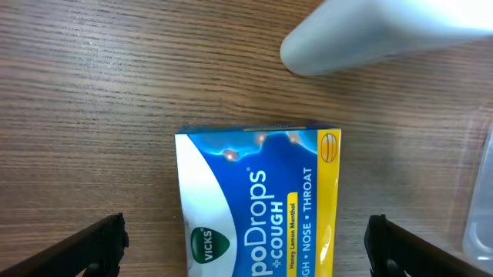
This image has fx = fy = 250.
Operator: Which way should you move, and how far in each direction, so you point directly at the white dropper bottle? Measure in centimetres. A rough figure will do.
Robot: 3 to the right, 7 up
